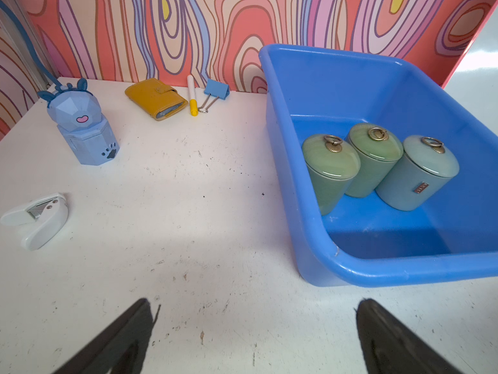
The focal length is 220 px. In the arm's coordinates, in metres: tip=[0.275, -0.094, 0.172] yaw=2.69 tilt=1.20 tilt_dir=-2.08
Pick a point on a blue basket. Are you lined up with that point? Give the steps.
Blue basket: at (485, 229)
Going straight down, the gripper lands at: (232, 357)
Error right in the picture ≈ 0.328 m
Error up in the picture ≈ 0.128 m
Picture right, in the arm's axes = (cos(yaw), sin(yaw)) = (cos(2.69), sin(2.69)) = (-0.900, 0.436)
Picture up, in the arm's axes = (-sin(yaw), cos(yaw)) = (-0.436, -0.900)
Move = error right × picture right + error up × picture up = 0.328 × (-0.900, 0.436) + 0.128 × (-0.436, -0.900) = (-0.351, 0.028) m
Target = tip + move = (0.275, -0.094) + (-0.351, 0.028) = (-0.076, -0.066) m
Distance to move = √((-0.351)² + 0.028²) = 0.352 m
Lined up (within 0.02 m)? 0.352 ≥ 0.02, so no
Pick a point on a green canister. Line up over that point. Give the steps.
Green canister: at (376, 143)
Going straight down, the gripper lands at: (232, 357)
Error right in the picture ≈ 0.180 m
Error up in the picture ≈ 0.218 m
Picture right, in the arm's axes = (cos(yaw), sin(yaw)) = (cos(2.69), sin(2.69)) = (-0.900, 0.436)
Picture up, in the arm's axes = (-sin(yaw), cos(yaw)) = (-0.436, -0.900)
Move = error right × picture right + error up × picture up = 0.180 × (-0.900, 0.436) + 0.218 × (-0.436, -0.900) = (-0.257, -0.118) m
Target = tip + move = (0.275, -0.094) + (-0.257, -0.118) = (0.018, -0.212) m
Distance to move = √((-0.257)² + (-0.118)²) = 0.283 m
Lined up to begin with (within 0.02 m)? 0.283 ≥ 0.02, so no
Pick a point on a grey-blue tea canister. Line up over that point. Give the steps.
Grey-blue tea canister: at (427, 166)
Going straight down, the gripper lands at: (232, 357)
Error right in the picture ≈ 0.248 m
Error up in the picture ≈ 0.192 m
Picture right, in the arm's axes = (cos(yaw), sin(yaw)) = (cos(2.69), sin(2.69)) = (-0.900, 0.436)
Picture up, in the arm's axes = (-sin(yaw), cos(yaw)) = (-0.436, -0.900)
Move = error right × picture right + error up × picture up = 0.248 × (-0.900, 0.436) + 0.192 × (-0.436, -0.900) = (-0.307, -0.065) m
Target = tip + move = (0.275, -0.094) + (-0.307, -0.065) = (-0.032, -0.159) m
Distance to move = √((-0.307)² + (-0.065)²) = 0.314 m
Lined up to begin with (within 0.02 m)? 0.314 ≥ 0.02, so no
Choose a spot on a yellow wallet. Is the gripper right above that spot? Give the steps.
Yellow wallet: at (155, 96)
Going straight down, the gripper lands at: (232, 357)
Error right in the picture ≈ -0.180 m
Error up in the picture ≈ 0.386 m
Picture right, in the arm's axes = (cos(yaw), sin(yaw)) = (cos(2.69), sin(2.69)) = (-0.900, 0.436)
Picture up, in the arm's axes = (-sin(yaw), cos(yaw)) = (-0.436, -0.900)
Move = error right × picture right + error up × picture up = -0.180 × (-0.900, 0.436) + 0.386 × (-0.436, -0.900) = (-0.006, -0.426) m
Target = tip + move = (0.275, -0.094) + (-0.006, -0.426) = (0.269, -0.520) m
Distance to move = √((-0.006)² + (-0.426)²) = 0.426 m
Lined up (within 0.02 m)? 0.426 ≥ 0.02, so no
